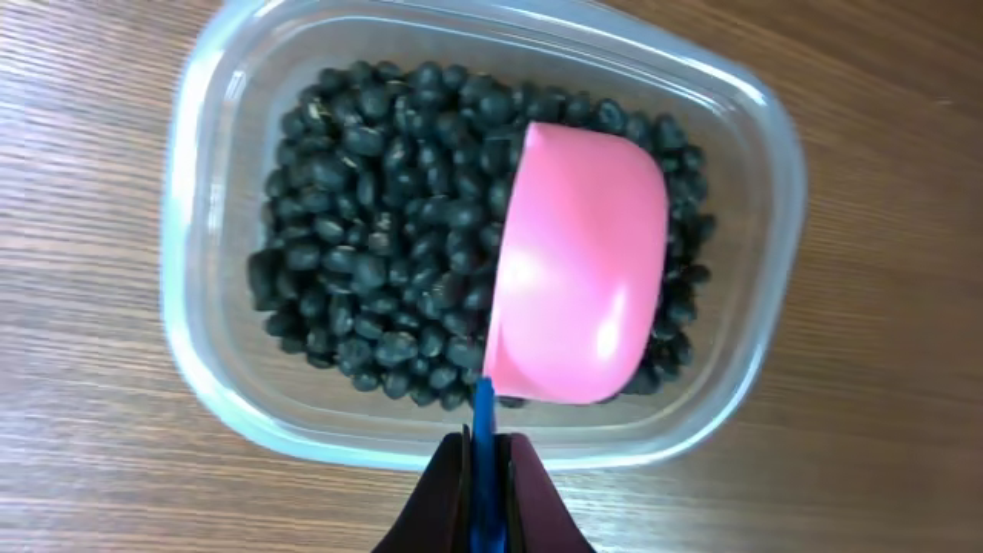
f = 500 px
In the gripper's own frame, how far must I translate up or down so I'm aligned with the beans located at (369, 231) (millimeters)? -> Up 25 millimeters
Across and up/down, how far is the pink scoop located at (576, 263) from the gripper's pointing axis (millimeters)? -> Right 20 millimeters and up 27 millimeters
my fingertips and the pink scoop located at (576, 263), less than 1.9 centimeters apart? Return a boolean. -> False
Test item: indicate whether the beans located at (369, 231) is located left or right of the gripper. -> Left
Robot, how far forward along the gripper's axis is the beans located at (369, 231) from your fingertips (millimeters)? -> Roughly 59 millimeters
